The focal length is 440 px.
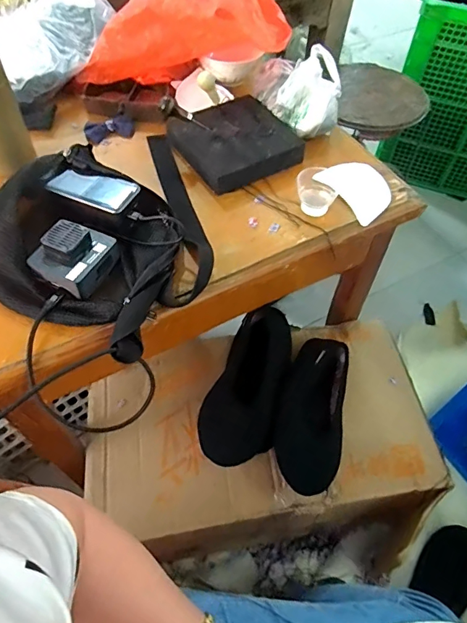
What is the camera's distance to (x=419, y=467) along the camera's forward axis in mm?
688

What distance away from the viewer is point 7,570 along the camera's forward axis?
0.211m

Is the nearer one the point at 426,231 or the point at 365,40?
the point at 426,231

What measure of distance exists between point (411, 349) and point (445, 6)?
877mm

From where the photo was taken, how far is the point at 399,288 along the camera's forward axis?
1.254m

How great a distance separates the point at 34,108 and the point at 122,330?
0.448m

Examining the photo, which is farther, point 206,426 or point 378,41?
point 378,41

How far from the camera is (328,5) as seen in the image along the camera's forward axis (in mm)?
1108

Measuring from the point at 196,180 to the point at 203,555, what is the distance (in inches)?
27.86

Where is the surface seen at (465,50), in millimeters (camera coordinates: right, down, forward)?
(614, -690, 1161)

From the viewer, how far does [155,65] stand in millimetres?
693

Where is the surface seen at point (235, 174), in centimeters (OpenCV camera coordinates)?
(0.2, -18.4, 59.0)

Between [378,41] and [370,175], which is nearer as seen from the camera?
[370,175]

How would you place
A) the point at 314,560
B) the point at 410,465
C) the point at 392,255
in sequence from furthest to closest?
the point at 392,255, the point at 314,560, the point at 410,465

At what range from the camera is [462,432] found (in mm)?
962

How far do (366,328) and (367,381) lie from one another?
0.113 metres

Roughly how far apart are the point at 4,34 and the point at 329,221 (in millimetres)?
604

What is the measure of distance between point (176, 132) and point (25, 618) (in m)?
0.584

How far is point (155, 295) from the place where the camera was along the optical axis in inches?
18.97

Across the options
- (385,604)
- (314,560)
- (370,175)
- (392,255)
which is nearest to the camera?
(385,604)

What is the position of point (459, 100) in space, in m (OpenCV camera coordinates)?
(0.651, -0.608, 1.265)

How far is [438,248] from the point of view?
51.17 inches

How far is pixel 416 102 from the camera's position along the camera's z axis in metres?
0.999
